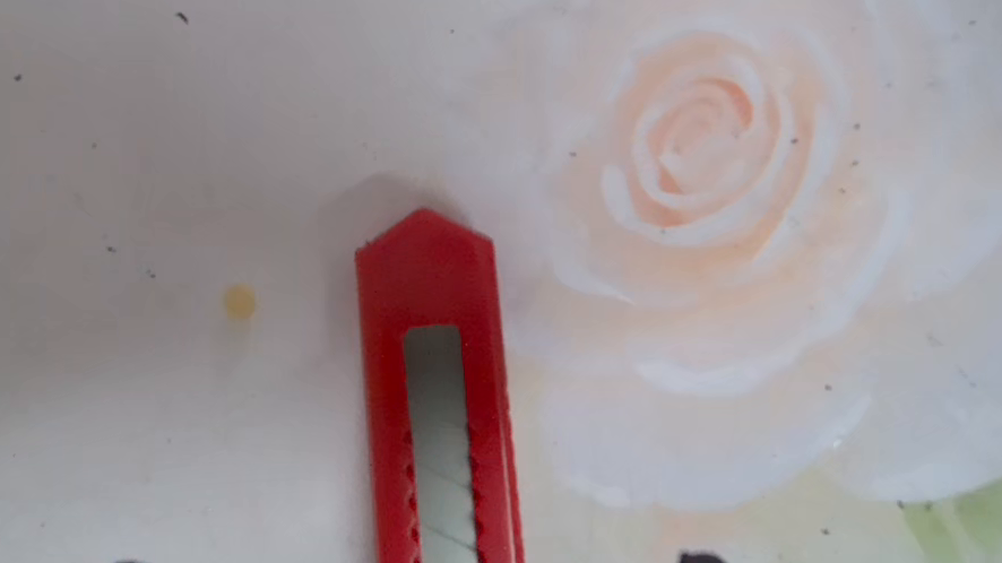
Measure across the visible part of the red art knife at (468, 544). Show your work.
True size ≈ 2.5 cm
Endpoints: (379, 547), (521, 543)
Apparent size = √((521 - 379)² + (547 - 543)²) = 142 px
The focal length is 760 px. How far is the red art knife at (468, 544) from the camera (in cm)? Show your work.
Depth = focal length · true size / apparent size = 760 · 2.5 / 142 = 13.4 cm
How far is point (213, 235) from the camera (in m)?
0.139
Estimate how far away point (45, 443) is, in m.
0.142
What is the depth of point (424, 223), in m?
0.135
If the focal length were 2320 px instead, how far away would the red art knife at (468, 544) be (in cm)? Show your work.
Depth = focal length · true size / apparent size = 2320 · 2.5 / 142 = 40.8 cm
